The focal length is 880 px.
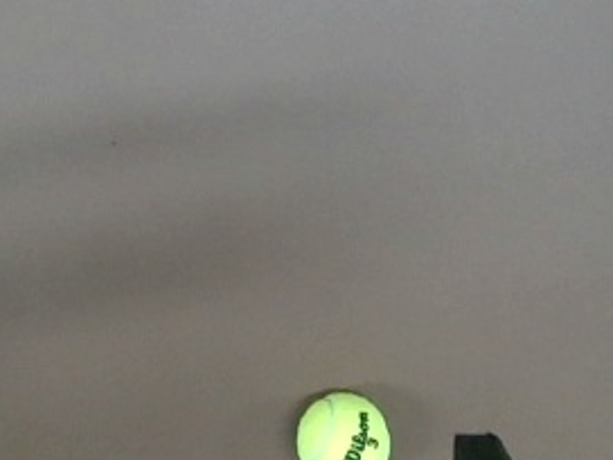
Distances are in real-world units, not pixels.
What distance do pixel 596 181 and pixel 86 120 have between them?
37.2cm

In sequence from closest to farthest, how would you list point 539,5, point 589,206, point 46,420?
point 539,5 → point 589,206 → point 46,420

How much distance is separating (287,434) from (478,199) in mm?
235

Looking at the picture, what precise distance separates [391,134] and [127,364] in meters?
0.268

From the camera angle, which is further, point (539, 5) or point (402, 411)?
point (402, 411)

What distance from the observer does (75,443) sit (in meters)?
0.701

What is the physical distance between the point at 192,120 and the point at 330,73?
105 millimetres

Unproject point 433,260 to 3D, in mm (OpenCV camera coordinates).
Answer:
(93, 21, 659)

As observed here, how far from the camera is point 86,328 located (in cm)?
67.2

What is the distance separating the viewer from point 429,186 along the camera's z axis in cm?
64.3

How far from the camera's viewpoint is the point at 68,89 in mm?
617

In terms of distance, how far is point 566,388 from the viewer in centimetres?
69.2

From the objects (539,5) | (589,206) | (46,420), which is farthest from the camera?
(46,420)

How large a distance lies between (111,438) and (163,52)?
0.307 meters

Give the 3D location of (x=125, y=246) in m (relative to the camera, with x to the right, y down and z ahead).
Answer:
(-0.137, 0.012, 0.653)

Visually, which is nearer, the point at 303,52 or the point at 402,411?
the point at 303,52

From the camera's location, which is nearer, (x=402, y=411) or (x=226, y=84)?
(x=226, y=84)

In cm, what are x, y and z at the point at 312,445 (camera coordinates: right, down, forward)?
(0.3, 15.4, 65.3)

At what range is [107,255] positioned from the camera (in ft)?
2.149

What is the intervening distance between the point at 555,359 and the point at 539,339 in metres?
0.021

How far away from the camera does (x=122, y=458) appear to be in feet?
2.313

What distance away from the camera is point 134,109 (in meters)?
0.622

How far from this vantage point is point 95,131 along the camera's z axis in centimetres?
62.7
